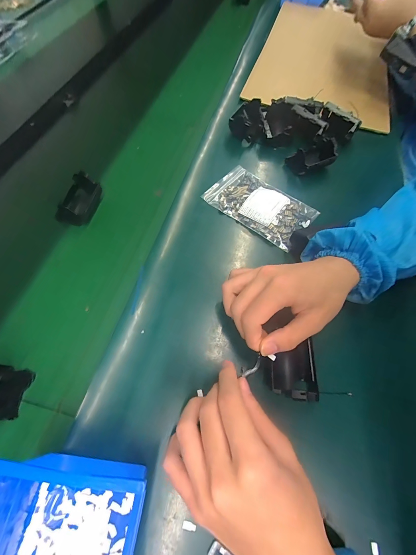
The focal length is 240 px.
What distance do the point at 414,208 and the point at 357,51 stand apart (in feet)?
1.947

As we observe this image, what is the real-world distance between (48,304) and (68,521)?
0.226 meters

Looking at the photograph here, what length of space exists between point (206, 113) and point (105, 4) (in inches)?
20.81

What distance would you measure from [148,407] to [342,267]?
0.246 metres

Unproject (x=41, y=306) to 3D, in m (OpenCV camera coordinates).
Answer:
(-0.217, 0.038, 0.311)

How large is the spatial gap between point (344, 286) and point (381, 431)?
0.177 meters

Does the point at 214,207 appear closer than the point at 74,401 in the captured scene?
No

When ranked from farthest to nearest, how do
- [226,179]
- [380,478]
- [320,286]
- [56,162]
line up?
[56,162] → [226,179] → [380,478] → [320,286]

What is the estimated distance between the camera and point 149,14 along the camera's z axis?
87.7 cm

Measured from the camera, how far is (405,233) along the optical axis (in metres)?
0.277

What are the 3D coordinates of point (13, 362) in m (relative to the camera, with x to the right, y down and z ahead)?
(-0.216, 0.094, 0.265)

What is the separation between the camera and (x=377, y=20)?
0.507 m

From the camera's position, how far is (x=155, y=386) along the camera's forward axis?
0.841ft

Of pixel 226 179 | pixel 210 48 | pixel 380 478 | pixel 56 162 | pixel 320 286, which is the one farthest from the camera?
pixel 210 48

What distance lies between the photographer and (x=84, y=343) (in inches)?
12.03

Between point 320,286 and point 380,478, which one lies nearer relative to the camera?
point 320,286

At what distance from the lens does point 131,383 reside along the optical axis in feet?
0.827

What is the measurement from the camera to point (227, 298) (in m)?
0.260

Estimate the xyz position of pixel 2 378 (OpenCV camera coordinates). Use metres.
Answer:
(-0.220, 0.109, 0.256)

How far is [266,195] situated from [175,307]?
21.4 centimetres

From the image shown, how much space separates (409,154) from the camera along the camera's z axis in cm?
55.2

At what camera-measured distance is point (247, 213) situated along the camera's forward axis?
0.344m

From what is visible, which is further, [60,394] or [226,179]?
[226,179]
